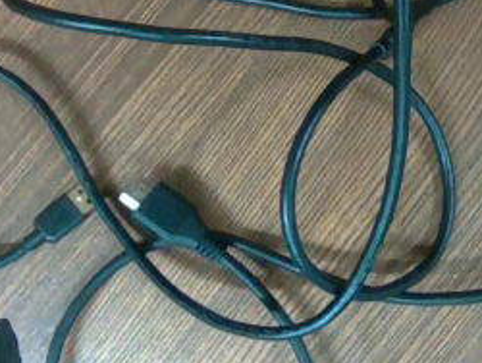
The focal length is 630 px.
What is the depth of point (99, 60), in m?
0.305
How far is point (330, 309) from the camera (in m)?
0.256
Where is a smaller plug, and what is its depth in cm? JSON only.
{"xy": [162, 209], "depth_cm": 27.6}
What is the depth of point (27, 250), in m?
0.291
